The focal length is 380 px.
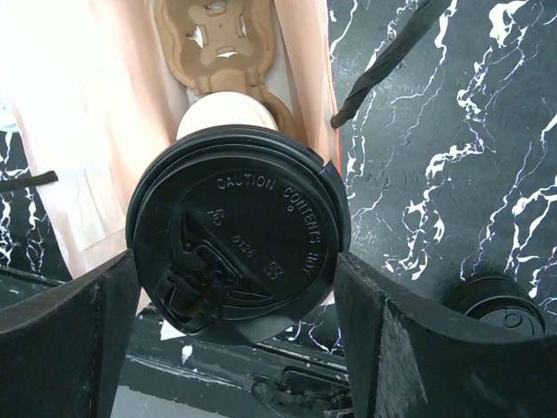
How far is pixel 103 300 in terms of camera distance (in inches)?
4.12

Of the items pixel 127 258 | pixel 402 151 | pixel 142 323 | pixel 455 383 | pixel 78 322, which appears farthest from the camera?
pixel 142 323

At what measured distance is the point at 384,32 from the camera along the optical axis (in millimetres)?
391

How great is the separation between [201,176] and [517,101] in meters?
0.400

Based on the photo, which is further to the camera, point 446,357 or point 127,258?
point 127,258

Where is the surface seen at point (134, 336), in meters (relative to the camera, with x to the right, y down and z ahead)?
(-0.192, 0.169, 0.495)

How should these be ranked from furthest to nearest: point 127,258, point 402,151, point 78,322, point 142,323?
point 142,323
point 402,151
point 127,258
point 78,322

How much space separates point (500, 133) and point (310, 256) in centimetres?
36.5

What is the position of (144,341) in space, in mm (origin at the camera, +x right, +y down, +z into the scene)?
(-179, 177, 497)

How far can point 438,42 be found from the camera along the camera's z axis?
1.291 ft

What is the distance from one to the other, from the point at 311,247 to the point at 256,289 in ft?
0.092

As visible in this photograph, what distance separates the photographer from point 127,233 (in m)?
0.142

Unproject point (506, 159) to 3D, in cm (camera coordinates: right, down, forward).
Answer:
(24.4, -5.3, 42.4)

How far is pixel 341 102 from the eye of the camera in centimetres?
41.1

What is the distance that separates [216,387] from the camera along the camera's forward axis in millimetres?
512

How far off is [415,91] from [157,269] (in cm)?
35.4

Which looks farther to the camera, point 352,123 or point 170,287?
point 352,123

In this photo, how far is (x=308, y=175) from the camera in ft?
0.453

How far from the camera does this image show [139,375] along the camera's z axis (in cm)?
50.8

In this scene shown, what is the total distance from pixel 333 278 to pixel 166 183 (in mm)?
72

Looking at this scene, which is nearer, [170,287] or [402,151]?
[170,287]

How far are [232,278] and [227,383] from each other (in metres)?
0.421

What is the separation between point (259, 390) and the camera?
0.504m
